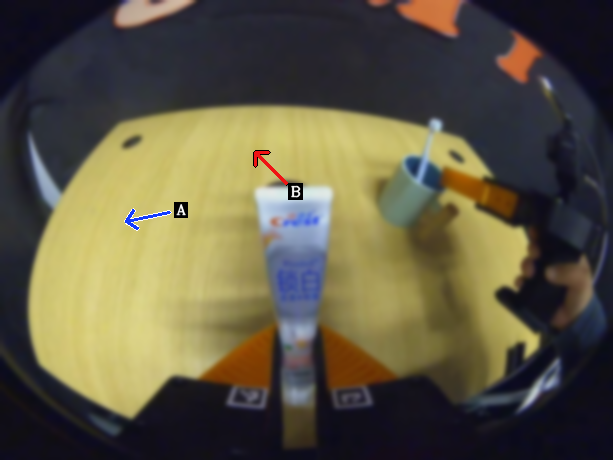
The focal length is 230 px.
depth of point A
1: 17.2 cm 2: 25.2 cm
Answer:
2
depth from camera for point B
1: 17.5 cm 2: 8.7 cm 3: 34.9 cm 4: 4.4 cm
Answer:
3
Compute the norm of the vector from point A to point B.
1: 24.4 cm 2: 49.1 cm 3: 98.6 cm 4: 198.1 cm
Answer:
1
